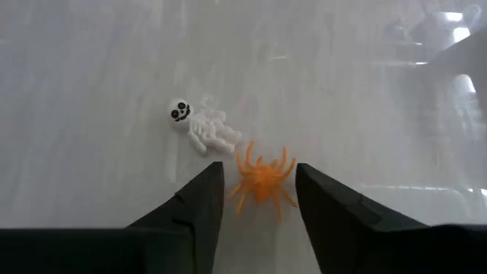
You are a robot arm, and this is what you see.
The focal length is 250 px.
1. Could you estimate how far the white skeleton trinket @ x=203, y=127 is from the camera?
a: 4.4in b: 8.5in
a: 4.4in
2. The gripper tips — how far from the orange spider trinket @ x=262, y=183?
0.1in
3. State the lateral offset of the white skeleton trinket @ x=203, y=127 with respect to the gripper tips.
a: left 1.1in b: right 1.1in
a: left 1.1in
